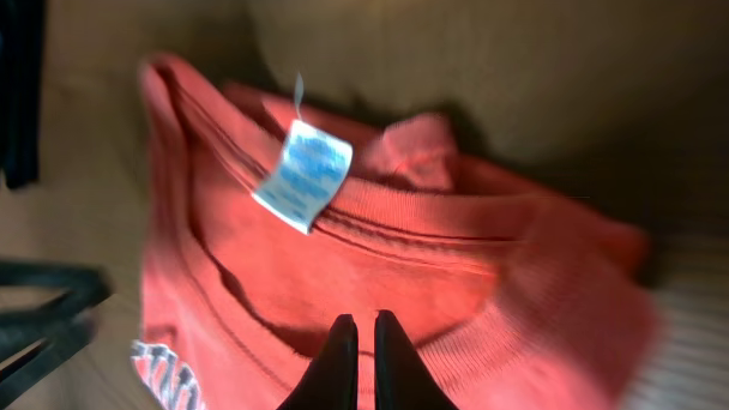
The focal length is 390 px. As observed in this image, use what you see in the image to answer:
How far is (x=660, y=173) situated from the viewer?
10.9 centimetres

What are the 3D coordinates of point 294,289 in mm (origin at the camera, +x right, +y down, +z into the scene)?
(-28, 34, 158)

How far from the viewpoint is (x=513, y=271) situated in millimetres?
107

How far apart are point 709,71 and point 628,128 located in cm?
2.2

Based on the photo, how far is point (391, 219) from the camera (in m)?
0.13

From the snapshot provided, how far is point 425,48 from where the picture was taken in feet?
0.48

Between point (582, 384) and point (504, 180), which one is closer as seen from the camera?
point (582, 384)

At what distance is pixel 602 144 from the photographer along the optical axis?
0.12m

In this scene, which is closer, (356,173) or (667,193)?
(667,193)

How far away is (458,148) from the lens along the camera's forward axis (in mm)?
142

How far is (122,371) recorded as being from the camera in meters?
0.31

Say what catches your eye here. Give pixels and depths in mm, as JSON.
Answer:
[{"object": "label", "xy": [302, 173], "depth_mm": 149}, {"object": "collar", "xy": [413, 209], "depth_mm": 129}]

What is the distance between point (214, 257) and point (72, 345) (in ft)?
0.20

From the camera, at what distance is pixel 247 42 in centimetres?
20.2

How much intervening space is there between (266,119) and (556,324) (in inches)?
5.41

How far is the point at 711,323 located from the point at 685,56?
0.239 ft

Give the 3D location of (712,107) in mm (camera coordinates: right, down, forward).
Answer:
(92, -26, 102)
